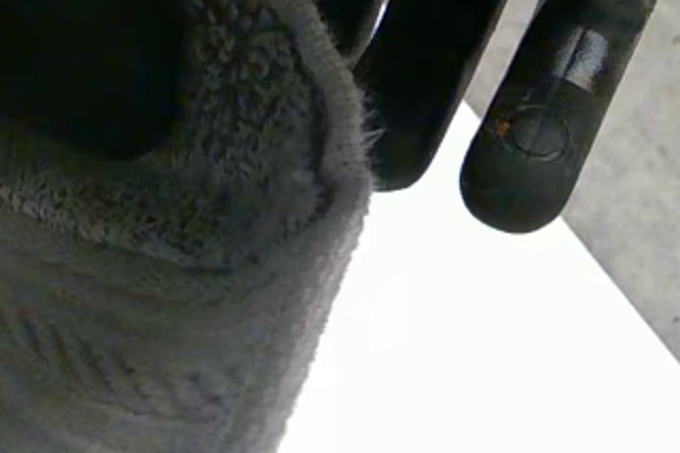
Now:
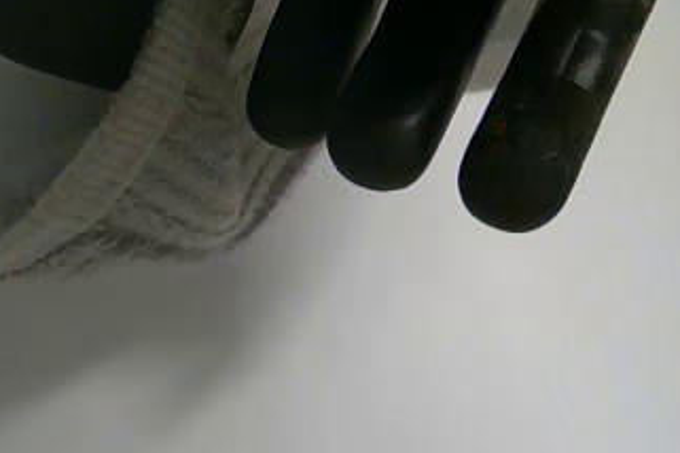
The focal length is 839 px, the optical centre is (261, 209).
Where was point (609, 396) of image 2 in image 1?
out of view
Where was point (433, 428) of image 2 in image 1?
out of view
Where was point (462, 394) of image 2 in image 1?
out of view
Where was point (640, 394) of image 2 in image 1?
out of view
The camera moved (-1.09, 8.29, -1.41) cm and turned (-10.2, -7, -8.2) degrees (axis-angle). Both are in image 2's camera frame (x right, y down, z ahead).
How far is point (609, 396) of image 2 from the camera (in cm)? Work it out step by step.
Match in image 1: out of view, so can't triangulate
Depth by eye ≈ 31.0 cm
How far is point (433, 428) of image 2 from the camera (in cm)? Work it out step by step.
Match in image 1: out of view, so can't triangulate
Depth by eye ≈ 24.0 cm
